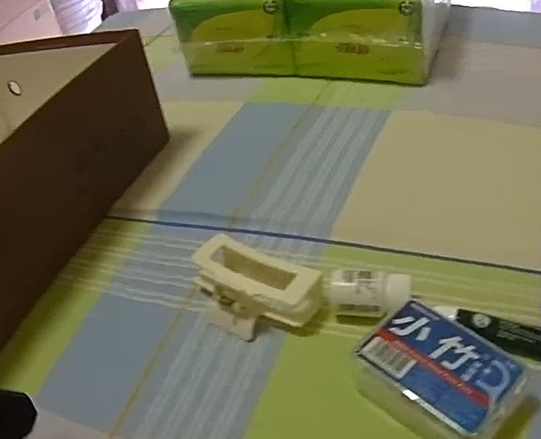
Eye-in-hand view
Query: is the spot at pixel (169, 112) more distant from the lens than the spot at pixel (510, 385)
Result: Yes.
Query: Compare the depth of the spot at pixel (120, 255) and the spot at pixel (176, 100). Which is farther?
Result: The spot at pixel (176, 100) is the farther one.
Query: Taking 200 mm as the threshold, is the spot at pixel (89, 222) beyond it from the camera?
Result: Yes.
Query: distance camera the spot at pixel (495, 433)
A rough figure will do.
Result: About 237 mm from the camera.
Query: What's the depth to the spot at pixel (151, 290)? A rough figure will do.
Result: Maybe 383 mm.
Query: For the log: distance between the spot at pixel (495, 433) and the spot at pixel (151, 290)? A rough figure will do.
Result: Somewhere around 247 mm.
